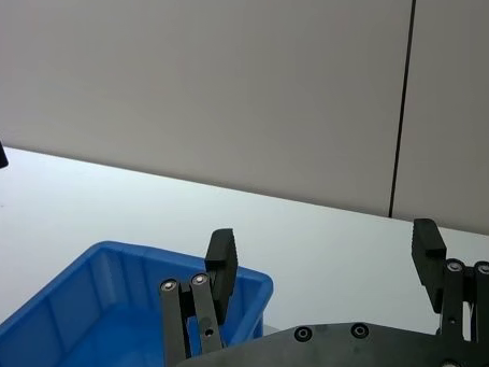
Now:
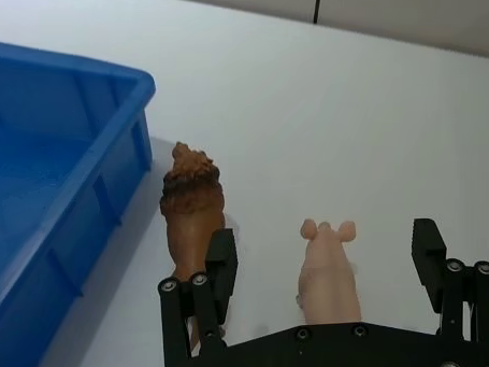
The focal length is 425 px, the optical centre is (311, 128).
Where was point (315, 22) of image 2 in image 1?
[390, 216]
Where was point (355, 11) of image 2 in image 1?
[424, 204]
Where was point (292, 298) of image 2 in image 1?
out of view
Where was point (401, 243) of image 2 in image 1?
out of view
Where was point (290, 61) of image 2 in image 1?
[372, 252]
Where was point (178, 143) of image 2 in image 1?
hidden
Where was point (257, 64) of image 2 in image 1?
[344, 255]
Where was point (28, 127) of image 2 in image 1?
hidden
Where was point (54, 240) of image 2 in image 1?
out of view
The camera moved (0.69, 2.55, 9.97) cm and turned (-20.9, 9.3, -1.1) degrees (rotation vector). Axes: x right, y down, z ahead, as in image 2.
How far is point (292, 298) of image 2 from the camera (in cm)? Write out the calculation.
Match in image 1: out of view, so can't triangulate
Depth by eye ≈ 25.7 cm
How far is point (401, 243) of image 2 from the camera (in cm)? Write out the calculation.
Match in image 1: out of view, so can't triangulate
Depth by eye ≈ 29.4 cm
